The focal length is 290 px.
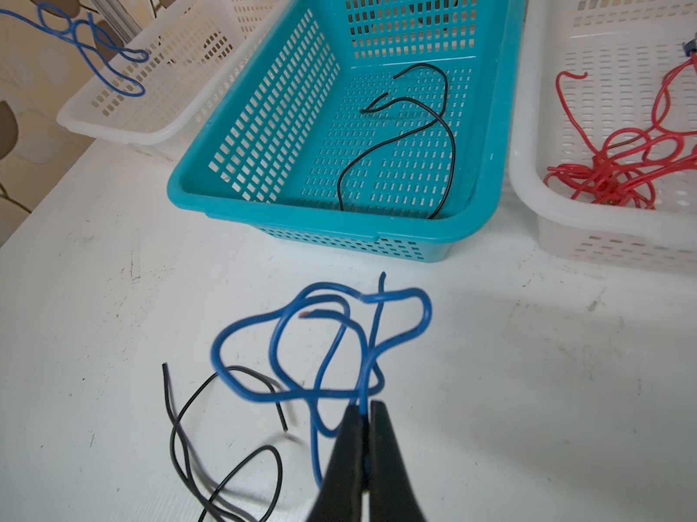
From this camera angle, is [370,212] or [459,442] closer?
[459,442]

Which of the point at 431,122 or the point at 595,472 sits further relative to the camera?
the point at 431,122

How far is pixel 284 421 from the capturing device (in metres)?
0.240

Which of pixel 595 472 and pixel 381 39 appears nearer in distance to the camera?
pixel 595 472

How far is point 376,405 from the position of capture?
94 mm

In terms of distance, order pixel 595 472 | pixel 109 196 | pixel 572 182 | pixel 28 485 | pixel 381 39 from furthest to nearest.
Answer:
pixel 109 196 > pixel 381 39 > pixel 28 485 > pixel 572 182 > pixel 595 472

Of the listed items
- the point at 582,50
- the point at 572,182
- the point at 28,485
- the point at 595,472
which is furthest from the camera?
the point at 582,50

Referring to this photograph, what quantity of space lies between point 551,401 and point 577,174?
181mm

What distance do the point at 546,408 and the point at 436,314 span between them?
3.67 inches

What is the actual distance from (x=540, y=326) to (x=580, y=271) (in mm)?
55

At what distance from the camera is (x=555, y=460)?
181 mm

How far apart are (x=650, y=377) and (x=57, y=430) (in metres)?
0.512

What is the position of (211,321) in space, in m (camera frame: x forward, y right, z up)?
(0.313, -0.141, -0.059)

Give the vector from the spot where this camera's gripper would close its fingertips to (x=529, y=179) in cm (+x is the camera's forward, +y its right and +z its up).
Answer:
(5.9, 9.4, 9.0)

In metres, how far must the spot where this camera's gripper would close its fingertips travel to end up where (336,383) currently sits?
0.156

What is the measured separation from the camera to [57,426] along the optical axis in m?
0.313

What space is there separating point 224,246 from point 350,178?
0.169 metres

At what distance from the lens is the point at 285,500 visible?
219 mm

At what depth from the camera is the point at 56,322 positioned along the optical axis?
38.6 cm

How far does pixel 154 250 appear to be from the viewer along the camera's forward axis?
15.52 inches

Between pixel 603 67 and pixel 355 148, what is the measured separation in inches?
11.05

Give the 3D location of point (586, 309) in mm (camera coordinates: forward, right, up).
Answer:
(211, 178, -34)

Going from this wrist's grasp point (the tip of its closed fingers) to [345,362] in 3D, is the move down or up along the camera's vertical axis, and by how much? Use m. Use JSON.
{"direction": "down", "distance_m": 0.031}

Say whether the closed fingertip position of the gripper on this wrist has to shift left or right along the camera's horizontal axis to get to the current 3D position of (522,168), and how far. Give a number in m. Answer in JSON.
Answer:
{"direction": "right", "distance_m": 0.093}

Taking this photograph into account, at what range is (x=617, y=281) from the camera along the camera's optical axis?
0.699 feet

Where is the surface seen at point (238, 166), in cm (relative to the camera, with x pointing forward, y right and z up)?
(30.0, -11.1, 9.0)

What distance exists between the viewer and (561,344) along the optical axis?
0.679 feet
